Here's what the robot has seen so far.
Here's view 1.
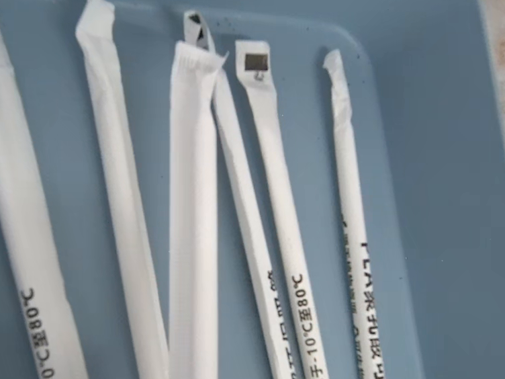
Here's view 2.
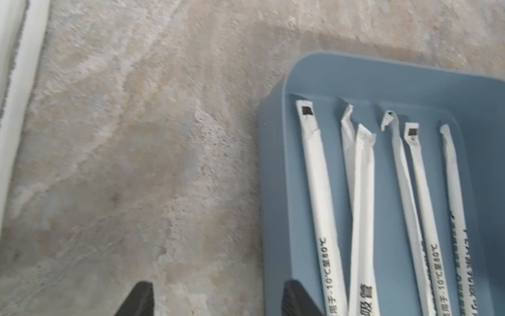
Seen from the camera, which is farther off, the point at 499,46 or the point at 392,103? point at 499,46
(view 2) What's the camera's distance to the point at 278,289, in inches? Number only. 5.9
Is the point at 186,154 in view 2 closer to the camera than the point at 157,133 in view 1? no
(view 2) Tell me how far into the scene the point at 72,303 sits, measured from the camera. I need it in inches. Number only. 5.3
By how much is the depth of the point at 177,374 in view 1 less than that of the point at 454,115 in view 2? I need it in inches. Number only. 5.1
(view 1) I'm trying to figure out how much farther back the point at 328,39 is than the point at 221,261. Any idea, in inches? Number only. 1.7
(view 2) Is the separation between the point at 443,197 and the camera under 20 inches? yes
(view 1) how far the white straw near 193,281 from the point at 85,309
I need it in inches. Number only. 1.2
